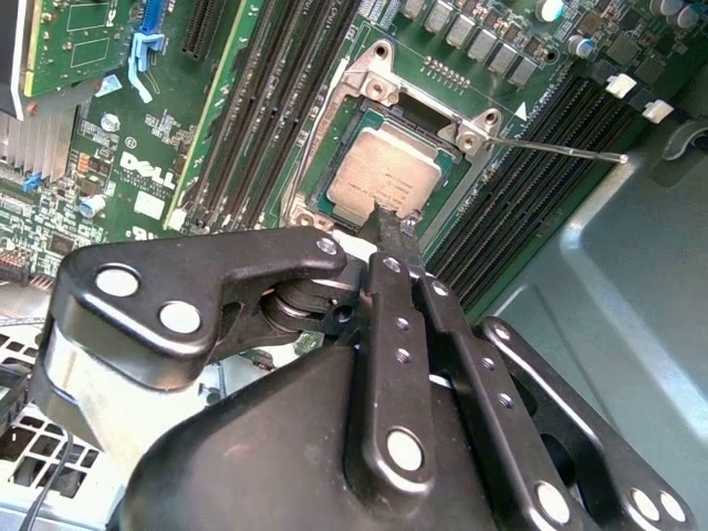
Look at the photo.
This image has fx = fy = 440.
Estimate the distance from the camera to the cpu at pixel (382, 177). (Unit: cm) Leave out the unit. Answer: 19.8
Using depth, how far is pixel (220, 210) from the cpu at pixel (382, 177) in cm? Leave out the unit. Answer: 8.0
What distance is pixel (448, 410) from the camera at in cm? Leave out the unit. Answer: 8.5
